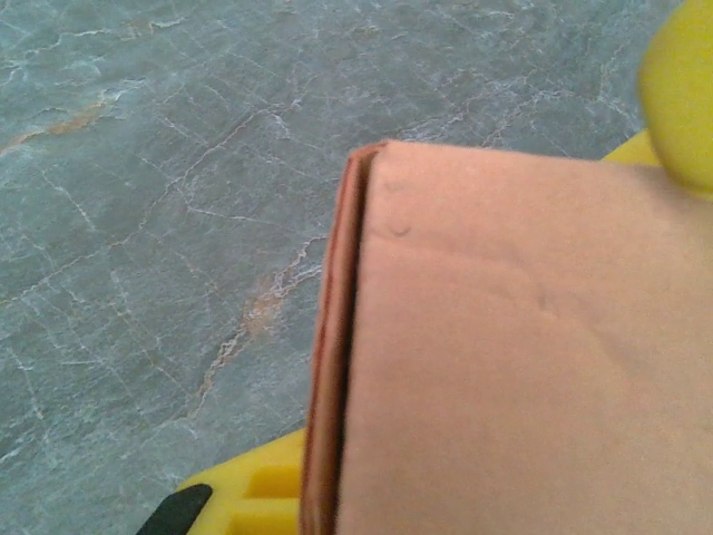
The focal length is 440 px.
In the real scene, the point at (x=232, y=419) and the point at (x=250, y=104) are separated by 12.3 centimeters, point to point.
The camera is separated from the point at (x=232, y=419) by 12.1 centimeters.
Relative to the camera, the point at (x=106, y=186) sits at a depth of 14.7 centimeters.
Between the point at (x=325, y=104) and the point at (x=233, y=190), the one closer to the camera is the point at (x=233, y=190).
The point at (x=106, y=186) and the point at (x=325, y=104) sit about 9.2 centimeters from each other.
